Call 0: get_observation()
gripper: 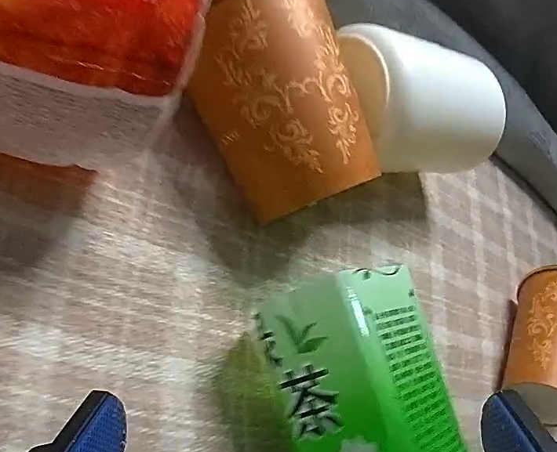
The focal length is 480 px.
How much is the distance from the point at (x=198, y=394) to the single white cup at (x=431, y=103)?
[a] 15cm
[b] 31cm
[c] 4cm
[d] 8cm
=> [a] 15cm
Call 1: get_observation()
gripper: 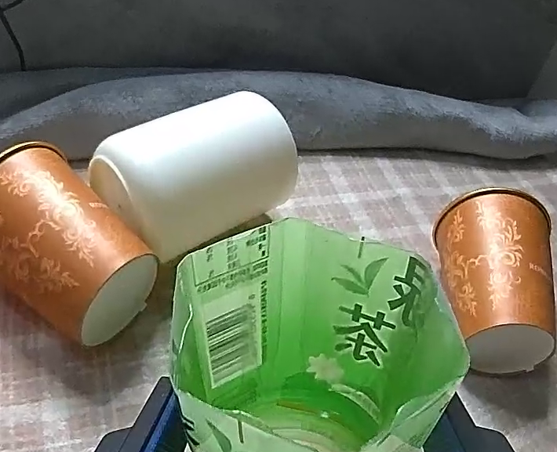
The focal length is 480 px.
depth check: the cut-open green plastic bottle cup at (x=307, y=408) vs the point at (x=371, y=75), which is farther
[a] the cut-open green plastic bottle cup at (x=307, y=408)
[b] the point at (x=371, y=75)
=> [b] the point at (x=371, y=75)
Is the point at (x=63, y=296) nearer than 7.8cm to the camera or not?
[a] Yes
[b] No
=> [b] No
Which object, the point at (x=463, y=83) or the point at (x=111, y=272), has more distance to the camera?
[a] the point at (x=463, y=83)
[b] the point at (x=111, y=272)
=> [a] the point at (x=463, y=83)
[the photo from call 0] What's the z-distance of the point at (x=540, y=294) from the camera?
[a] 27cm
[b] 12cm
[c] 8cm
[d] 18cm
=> [a] 27cm
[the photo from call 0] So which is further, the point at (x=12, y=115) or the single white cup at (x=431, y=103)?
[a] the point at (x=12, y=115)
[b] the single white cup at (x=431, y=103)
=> [b] the single white cup at (x=431, y=103)
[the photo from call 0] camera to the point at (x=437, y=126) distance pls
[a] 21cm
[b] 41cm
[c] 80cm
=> [a] 21cm
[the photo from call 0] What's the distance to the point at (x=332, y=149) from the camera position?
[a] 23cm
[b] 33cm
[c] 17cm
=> [c] 17cm
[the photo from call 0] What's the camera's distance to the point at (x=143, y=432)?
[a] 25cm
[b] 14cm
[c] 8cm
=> [b] 14cm
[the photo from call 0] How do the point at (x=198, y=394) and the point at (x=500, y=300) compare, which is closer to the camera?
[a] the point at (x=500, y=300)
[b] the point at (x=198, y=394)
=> [b] the point at (x=198, y=394)
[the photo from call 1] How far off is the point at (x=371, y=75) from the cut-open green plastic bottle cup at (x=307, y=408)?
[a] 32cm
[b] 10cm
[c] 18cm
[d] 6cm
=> [a] 32cm
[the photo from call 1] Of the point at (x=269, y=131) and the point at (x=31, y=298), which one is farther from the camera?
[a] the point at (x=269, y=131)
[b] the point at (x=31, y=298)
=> [a] the point at (x=269, y=131)
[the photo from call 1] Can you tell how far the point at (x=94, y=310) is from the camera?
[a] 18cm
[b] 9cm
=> [a] 18cm
